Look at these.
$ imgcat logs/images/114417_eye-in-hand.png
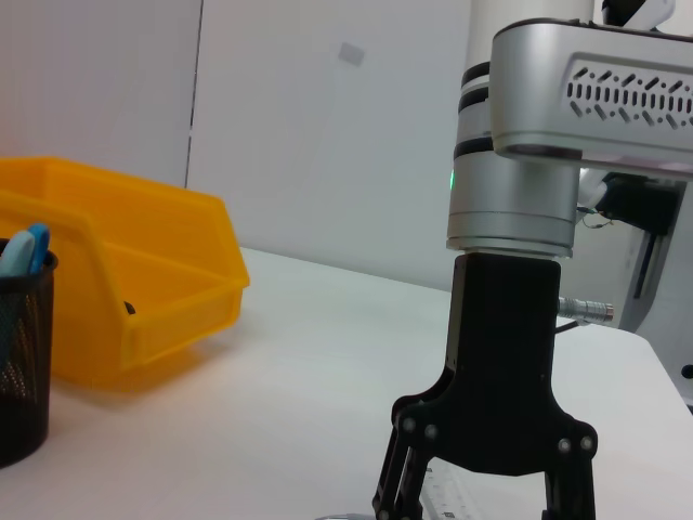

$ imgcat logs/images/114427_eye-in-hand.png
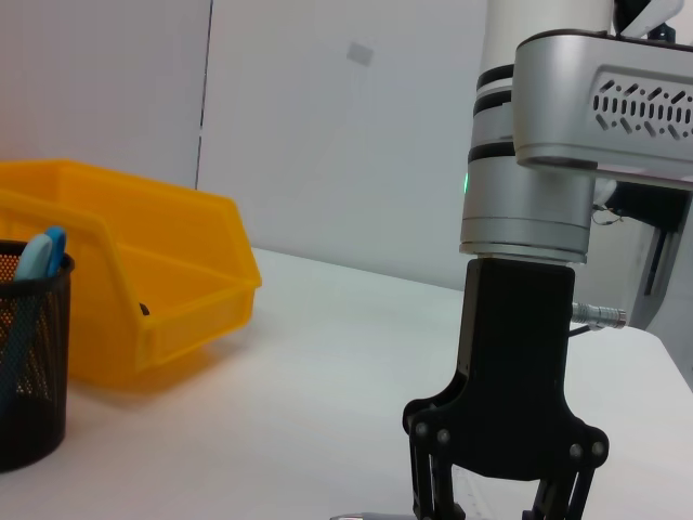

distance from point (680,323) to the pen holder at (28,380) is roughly 1918 mm
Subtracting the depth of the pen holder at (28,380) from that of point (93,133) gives 317 mm.
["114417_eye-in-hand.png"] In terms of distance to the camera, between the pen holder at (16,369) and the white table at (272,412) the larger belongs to the white table.
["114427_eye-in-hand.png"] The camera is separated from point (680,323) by 1891 mm.
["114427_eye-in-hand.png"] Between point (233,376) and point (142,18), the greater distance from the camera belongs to point (142,18).
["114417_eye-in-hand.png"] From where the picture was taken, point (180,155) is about 859 mm away.
